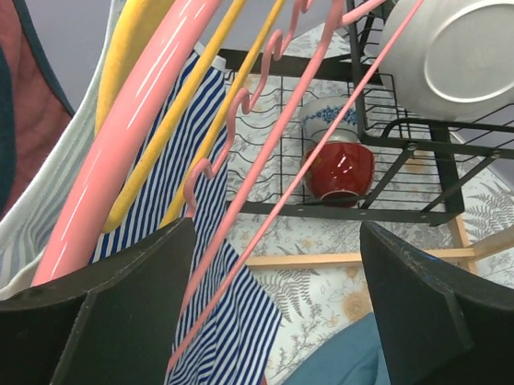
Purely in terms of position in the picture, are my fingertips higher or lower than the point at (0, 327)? Higher
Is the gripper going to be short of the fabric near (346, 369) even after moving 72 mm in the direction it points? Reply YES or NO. NO
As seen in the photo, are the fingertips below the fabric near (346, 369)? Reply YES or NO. NO
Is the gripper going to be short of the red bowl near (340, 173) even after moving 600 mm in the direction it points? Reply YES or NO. NO
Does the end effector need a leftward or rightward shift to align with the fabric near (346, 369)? Right
